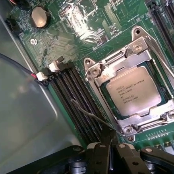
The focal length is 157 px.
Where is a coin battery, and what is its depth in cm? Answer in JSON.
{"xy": [39, 16], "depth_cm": 16.4}
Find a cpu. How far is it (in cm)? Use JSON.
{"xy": [136, 93], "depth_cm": 14.8}
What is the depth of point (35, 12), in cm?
16.4
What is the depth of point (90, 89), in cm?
17.3
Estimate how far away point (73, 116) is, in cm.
18.6
